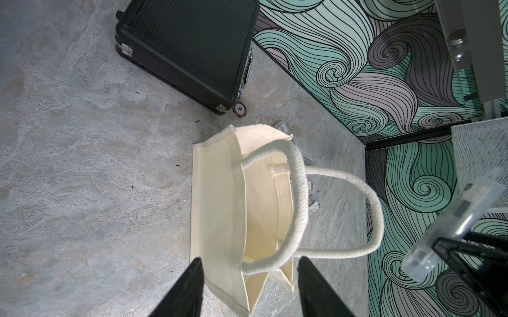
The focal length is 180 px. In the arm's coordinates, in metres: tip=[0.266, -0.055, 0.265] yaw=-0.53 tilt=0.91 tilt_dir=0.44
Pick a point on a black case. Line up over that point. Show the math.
Black case: at (187, 41)
Spot straight below the gripper: (160, 224)
Gap right in the picture ≈ 0.001 m
Gap up in the picture ≈ 0.302 m
Picture right, in the arm's axes = (cos(yaw), sin(yaw)) = (cos(-0.53), sin(-0.53)) = (0.863, -0.506)
Picture up, in the arm's axes = (-sin(yaw), cos(yaw)) = (0.506, 0.863)
Move = gap right · picture right + gap up · picture up = 0.001 · (0.863, -0.506) + 0.302 · (0.506, 0.863) = (0.154, 0.260) m
New position = tip + move = (0.266, -0.055) + (0.154, 0.260) = (0.420, 0.205) m
Distance to move = √(0.154² + 0.260²) = 0.302 m
Lined up before the move (within 0.02 m)? 0.302 ≥ 0.02, so no
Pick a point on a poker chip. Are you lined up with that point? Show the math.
Poker chip: at (240, 108)
Spot straight below the gripper: (160, 224)
Gap right in the picture ≈ 0.154 m
Gap up in the picture ≈ 0.250 m
Picture right, in the arm's axes = (cos(yaw), sin(yaw)) = (cos(-0.53), sin(-0.53)) = (0.863, -0.506)
Picture up, in the arm's axes = (-sin(yaw), cos(yaw)) = (0.506, 0.863)
Move = gap right · picture right + gap up · picture up = 0.154 · (0.863, -0.506) + 0.250 · (0.506, 0.863) = (0.259, 0.138) m
New position = tip + move = (0.266, -0.055) + (0.259, 0.138) = (0.525, 0.083) m
Distance to move = √(0.259² + 0.138²) = 0.293 m
Lined up (within 0.02 m)? 0.293 ≥ 0.02, so no
